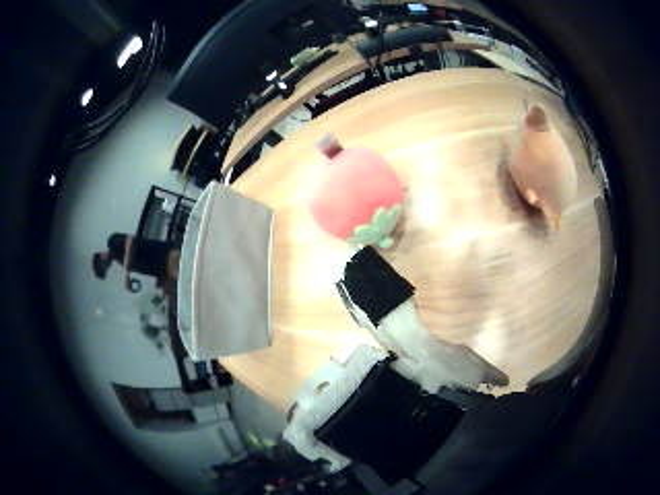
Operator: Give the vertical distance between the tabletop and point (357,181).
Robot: 8.5 centimetres
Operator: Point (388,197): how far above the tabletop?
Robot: 6.3 centimetres
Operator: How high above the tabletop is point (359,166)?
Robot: 8.7 centimetres
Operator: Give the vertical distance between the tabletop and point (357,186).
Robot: 8.4 centimetres
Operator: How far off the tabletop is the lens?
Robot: 21.4 centimetres
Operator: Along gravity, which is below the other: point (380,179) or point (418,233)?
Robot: point (418,233)
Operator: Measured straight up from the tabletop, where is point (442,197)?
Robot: 0.0 centimetres
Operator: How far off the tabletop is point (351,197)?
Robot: 8.3 centimetres
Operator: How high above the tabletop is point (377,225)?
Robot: 5.9 centimetres
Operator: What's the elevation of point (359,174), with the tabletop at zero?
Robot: 8.6 centimetres
